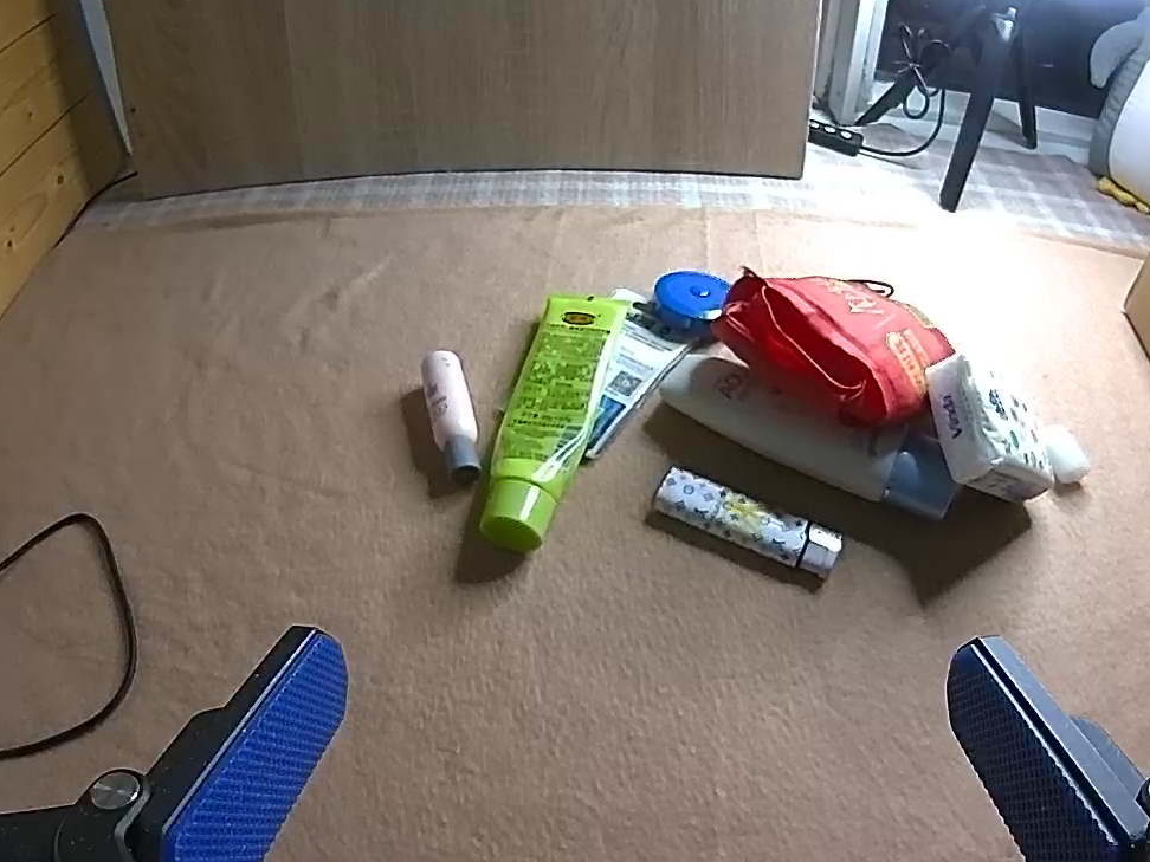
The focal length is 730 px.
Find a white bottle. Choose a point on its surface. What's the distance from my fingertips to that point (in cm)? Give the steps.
Where the fingertips would meet: pixel (645, 608), depth ≈ 13.1 cm
White bottle: pixel (891, 464), depth ≈ 30.2 cm
Forward = object depth - fingertip depth = 30.2 - 13.1 = 17.1 cm
Right of the fingertips ≈ 10.6 cm
Down from the fingertips ≈ -1.5 cm
Total distance = √(forward² + right² + down²) = √(17.1² + 10.6² + (-1.5)²) = 20.2 cm
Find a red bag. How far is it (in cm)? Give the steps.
Position in the image: (845, 347)
Edges: (732, 287), (926, 386)
Size in pixels = √((926 - 732)² + (386 - 287)²) = 218 px
True size ≈ 9.8 cm
Distance = focal length · true size / size in pixels = 730 · 9.8 / 218 = 32.8 cm
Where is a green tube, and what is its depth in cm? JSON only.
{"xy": [542, 438], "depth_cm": 31.8}
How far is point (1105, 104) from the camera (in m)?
0.531
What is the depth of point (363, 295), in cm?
41.1
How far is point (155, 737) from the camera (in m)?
0.232
